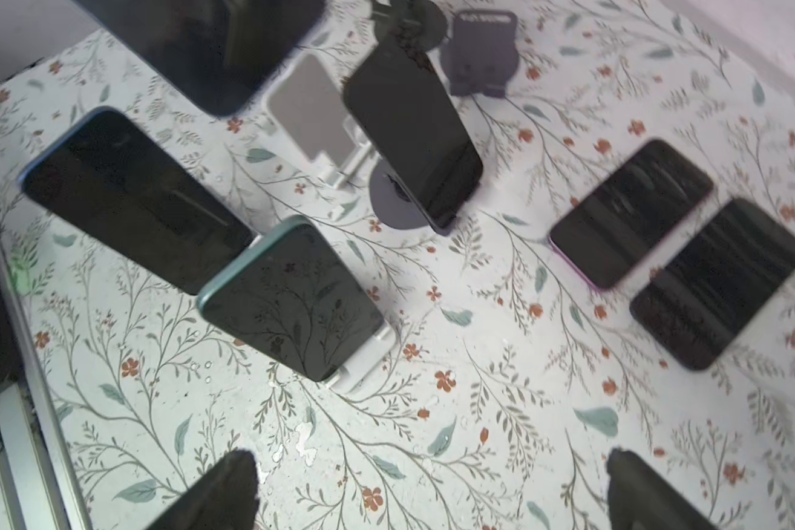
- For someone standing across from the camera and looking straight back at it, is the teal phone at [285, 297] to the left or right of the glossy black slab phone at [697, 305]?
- Right
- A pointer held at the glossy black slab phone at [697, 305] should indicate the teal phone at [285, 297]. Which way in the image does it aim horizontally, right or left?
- Left
